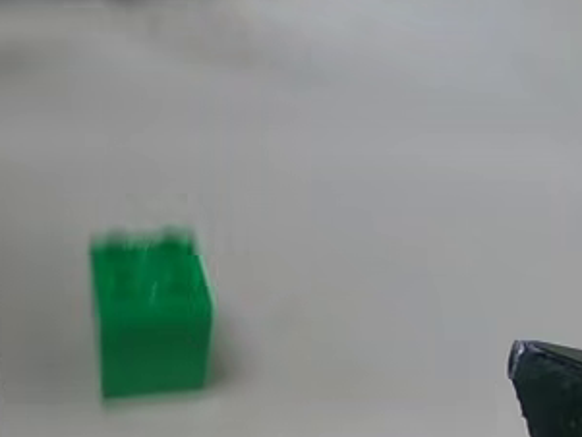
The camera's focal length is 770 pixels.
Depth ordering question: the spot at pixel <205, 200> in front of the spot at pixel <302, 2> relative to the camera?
Yes
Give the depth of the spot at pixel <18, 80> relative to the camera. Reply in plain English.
The distance from the camera to the spot at pixel <18, 80> comes out to 32.9 cm.
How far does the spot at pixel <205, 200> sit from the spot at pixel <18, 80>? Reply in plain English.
The spot at pixel <205, 200> lies at a distance from the spot at pixel <18, 80> of about 11.5 cm.
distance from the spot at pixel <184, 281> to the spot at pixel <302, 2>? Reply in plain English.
The segment joining the spot at pixel <184, 281> and the spot at pixel <302, 2> has a length of 27.1 cm.
